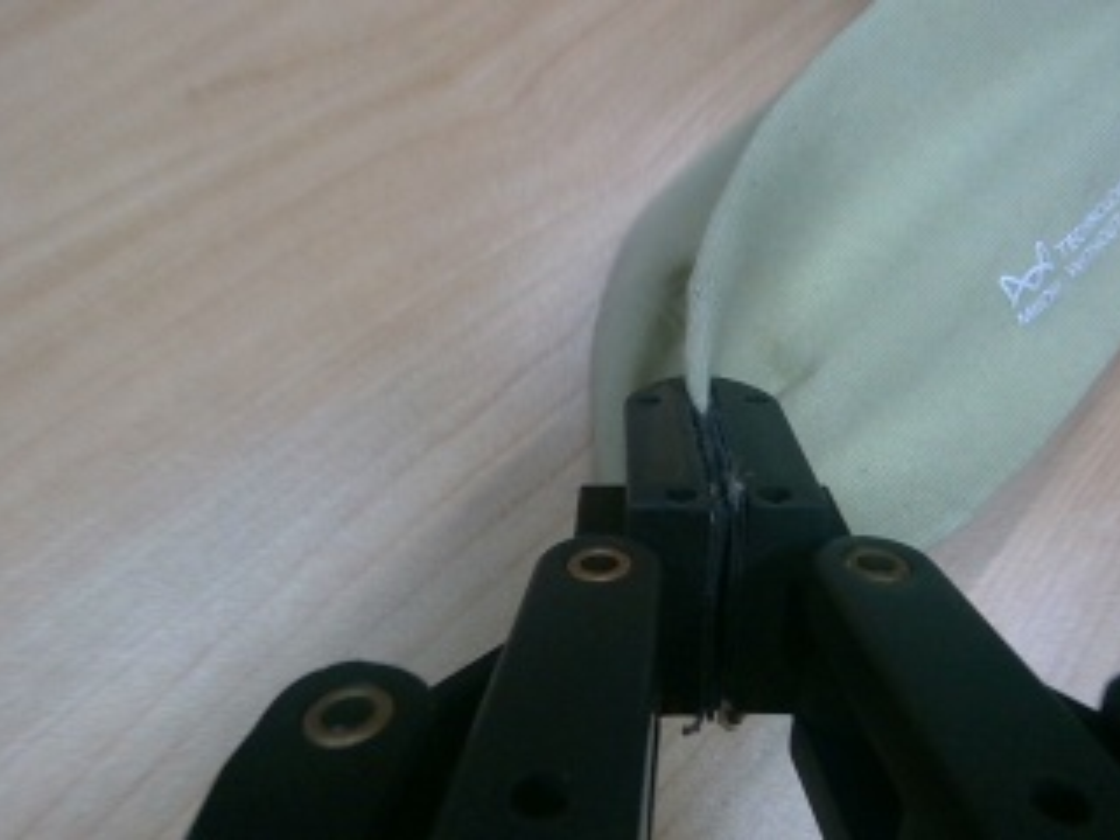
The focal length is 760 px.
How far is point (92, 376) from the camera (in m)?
0.141
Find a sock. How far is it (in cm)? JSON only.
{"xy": [897, 264], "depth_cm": 11.6}
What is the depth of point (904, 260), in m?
0.117
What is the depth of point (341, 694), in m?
0.060
